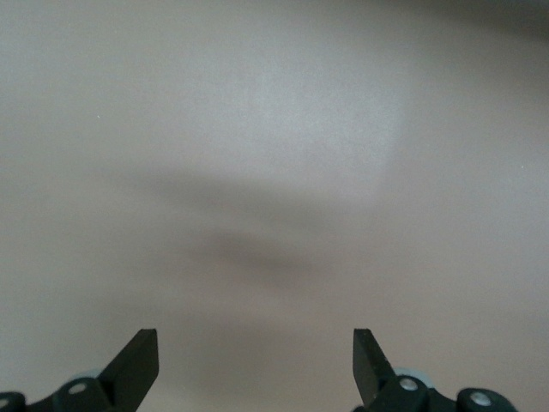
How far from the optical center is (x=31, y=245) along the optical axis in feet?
1.507

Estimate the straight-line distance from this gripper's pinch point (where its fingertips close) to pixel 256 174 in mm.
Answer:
303

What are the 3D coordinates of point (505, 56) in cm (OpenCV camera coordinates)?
(29.3, -19.7, 42.3)

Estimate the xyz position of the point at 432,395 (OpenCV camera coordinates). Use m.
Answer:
(0.048, 0.057, 0.101)

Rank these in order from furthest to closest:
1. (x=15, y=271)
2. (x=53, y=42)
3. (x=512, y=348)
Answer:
(x=512, y=348)
(x=15, y=271)
(x=53, y=42)

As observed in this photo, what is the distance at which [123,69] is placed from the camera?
16.58 inches

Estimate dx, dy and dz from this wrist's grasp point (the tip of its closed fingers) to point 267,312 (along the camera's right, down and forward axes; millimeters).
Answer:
(-4, 86, 317)

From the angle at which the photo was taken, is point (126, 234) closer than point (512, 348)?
Yes

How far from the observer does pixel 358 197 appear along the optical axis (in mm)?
454

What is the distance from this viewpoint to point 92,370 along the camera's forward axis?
1.618ft

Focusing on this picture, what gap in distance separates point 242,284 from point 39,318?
0.301 m

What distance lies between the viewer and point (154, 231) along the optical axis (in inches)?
18.05

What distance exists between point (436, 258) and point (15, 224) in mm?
589

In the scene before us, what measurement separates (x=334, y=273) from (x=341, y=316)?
0.221ft

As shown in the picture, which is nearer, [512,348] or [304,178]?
[304,178]

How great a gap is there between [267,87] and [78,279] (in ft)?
1.227

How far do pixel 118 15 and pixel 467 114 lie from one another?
464 mm

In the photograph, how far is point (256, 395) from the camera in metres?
0.504

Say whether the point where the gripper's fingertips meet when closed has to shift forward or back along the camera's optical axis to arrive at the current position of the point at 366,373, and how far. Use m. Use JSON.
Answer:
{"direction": "back", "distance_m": 0.039}

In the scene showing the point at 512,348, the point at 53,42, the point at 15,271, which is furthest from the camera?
the point at 512,348

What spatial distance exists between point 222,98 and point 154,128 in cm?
9.8

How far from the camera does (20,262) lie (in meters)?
0.463

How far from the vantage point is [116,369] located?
116 mm

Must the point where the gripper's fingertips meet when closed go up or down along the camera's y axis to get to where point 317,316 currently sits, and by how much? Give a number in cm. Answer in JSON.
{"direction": "down", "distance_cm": 9.3}

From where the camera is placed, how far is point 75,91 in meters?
0.425

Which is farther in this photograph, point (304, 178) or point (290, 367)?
point (290, 367)

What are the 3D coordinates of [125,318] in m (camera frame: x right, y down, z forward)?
(-0.220, 0.157, 0.480)
